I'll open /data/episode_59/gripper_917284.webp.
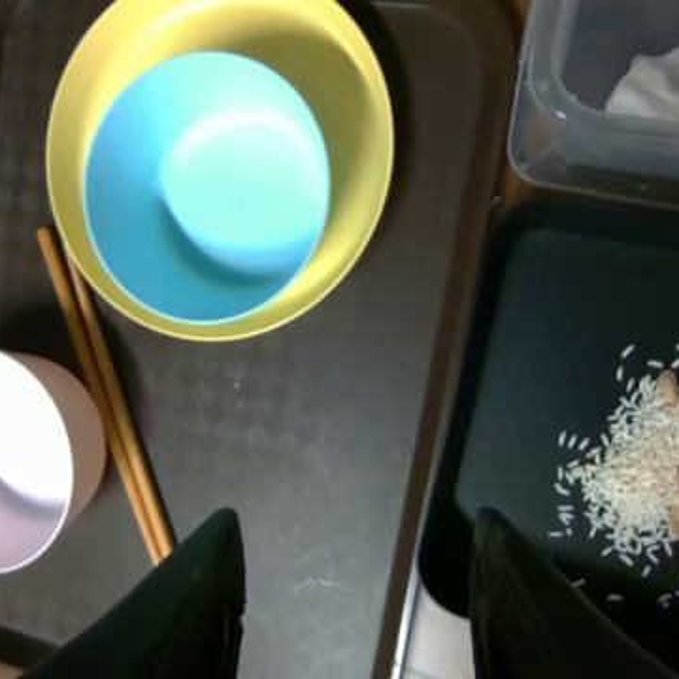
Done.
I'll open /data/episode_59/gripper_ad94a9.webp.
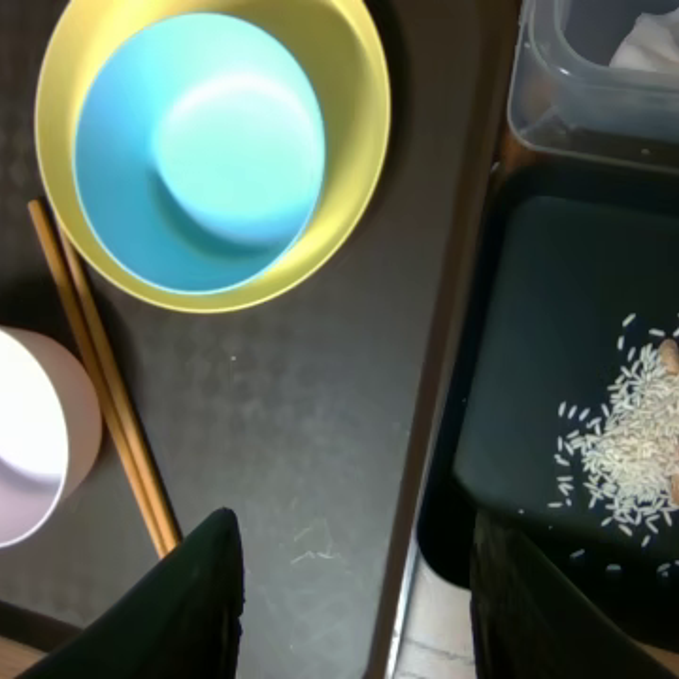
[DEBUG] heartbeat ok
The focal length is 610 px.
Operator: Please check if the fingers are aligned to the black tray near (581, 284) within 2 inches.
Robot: No.
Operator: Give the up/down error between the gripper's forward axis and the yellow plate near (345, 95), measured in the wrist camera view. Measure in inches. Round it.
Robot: up: 2
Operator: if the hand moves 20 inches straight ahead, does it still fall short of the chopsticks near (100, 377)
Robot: No.
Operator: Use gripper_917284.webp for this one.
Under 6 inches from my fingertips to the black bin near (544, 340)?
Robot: No.
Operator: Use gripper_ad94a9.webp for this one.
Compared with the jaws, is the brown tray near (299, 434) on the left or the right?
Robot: left
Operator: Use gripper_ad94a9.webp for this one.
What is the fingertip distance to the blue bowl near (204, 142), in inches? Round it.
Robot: 10
